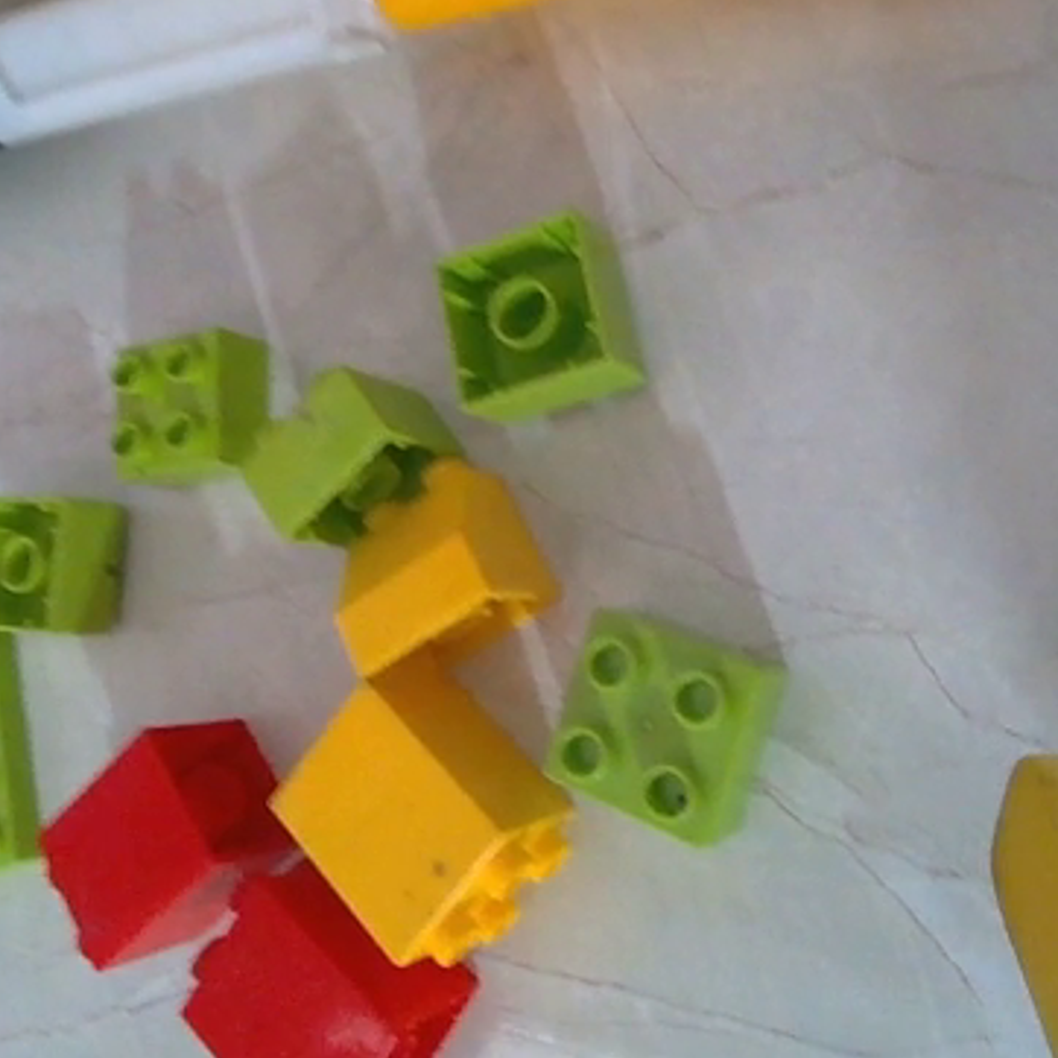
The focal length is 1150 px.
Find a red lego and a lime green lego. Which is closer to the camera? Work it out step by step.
Red lego: at (147, 854), depth ≈ 22.6 cm
Lime green lego: at (664, 720), depth ≈ 19.4 cm
Depths: 19.4 < 22.6
Closer: lime green lego
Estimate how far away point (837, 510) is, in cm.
20.5
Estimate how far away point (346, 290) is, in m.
0.266
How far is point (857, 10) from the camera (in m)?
0.219
